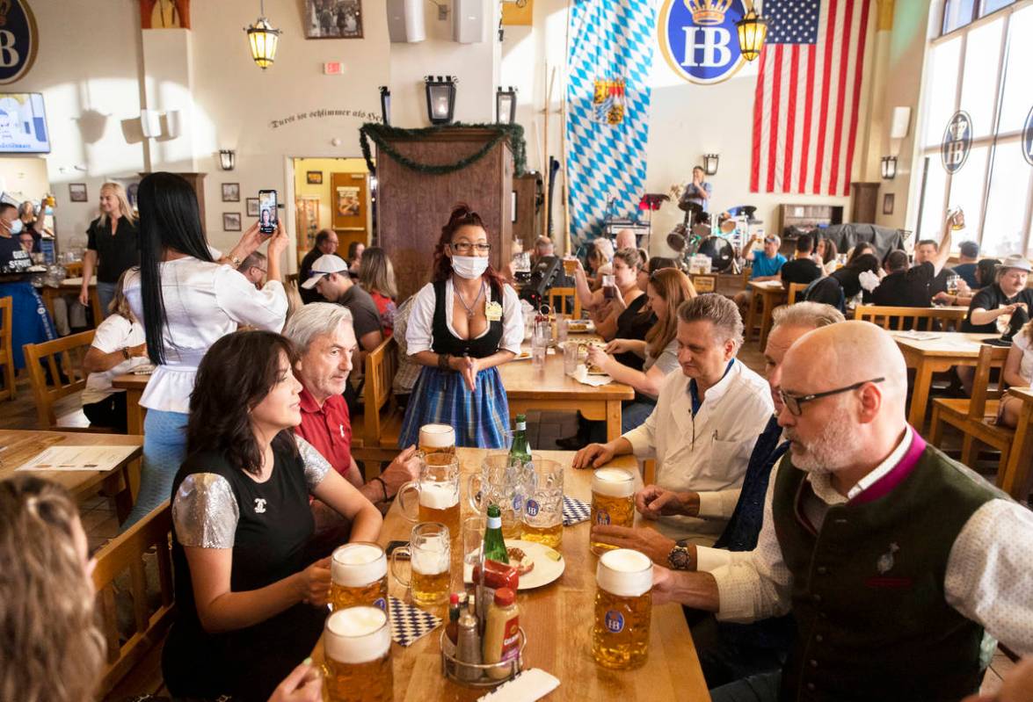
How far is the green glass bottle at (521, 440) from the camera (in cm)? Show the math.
Opposite edges: (517, 414), (522, 465)
Real size ~ 15.7 cm
Size in pixels = sqrt((522 - 517)**2 + (465 - 414)**2) = 51 px
Focal length ~ 700 px
Distance = focal length * real size / size in pixels = 700 * 15.7 / 51 = 215.5 cm
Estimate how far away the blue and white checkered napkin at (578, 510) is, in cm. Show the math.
Opposite edges: (566, 495), (566, 526)
Real size ~ 8.5 cm
Size in pixels = 526 - 495 = 31 px
Distance = focal length * real size / size in pixels = 700 * 8.5 / 31 = 191.9 cm
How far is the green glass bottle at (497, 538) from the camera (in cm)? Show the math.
Opposite edges: (490, 503), (500, 562)
Real size ~ 13.0 cm
Size in pixels = sqrt((500 - 490)**2 + (562 - 503)**2) = 60 px
Distance = focal length * real size / size in pixels = 700 * 13.0 / 60 = 151.7 cm
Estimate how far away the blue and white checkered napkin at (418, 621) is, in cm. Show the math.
Opposite edges: (389, 621), (441, 621)
Real size ~ 10.4 cm
Size in pixels = 441 - 389 = 52 px
Distance = focal length * real size / size in pixels = 700 * 10.4 / 52 = 140.0 cm
